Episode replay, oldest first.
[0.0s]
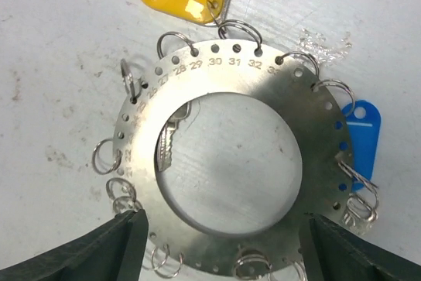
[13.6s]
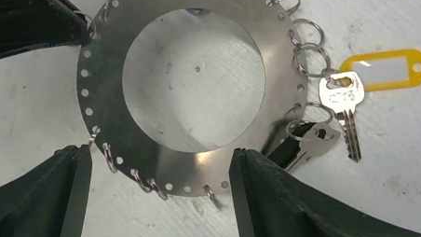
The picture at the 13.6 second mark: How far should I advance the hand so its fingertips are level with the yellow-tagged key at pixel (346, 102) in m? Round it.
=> 0.08 m
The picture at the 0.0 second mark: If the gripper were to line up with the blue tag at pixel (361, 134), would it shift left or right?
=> Right
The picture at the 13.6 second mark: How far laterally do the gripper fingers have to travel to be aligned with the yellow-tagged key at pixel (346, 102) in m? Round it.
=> Right: 0.11 m
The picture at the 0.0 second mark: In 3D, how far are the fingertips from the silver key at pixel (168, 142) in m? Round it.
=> 0.07 m
